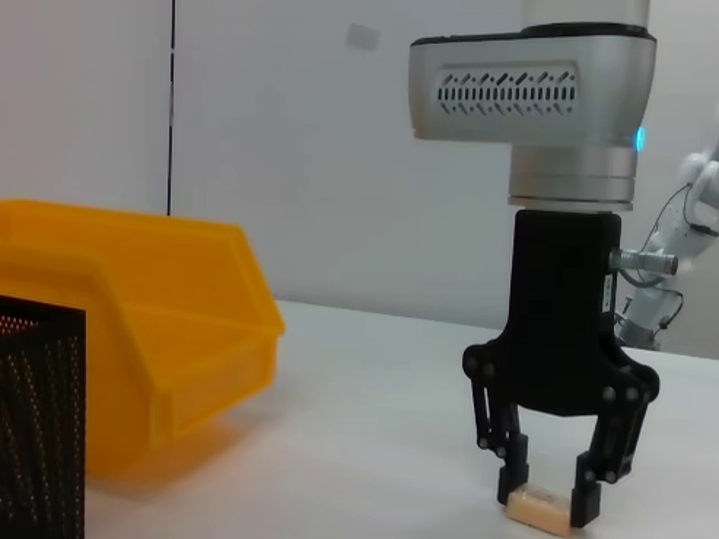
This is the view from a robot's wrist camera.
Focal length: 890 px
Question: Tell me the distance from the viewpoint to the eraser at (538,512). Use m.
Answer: about 0.439 meters

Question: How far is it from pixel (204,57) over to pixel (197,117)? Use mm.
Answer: about 59 millimeters

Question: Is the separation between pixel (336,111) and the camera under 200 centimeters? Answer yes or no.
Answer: yes

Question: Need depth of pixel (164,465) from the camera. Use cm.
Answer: about 48.0 centimeters

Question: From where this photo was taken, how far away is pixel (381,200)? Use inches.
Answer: about 33.6 inches

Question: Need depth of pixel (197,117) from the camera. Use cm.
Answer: about 87.6 centimeters

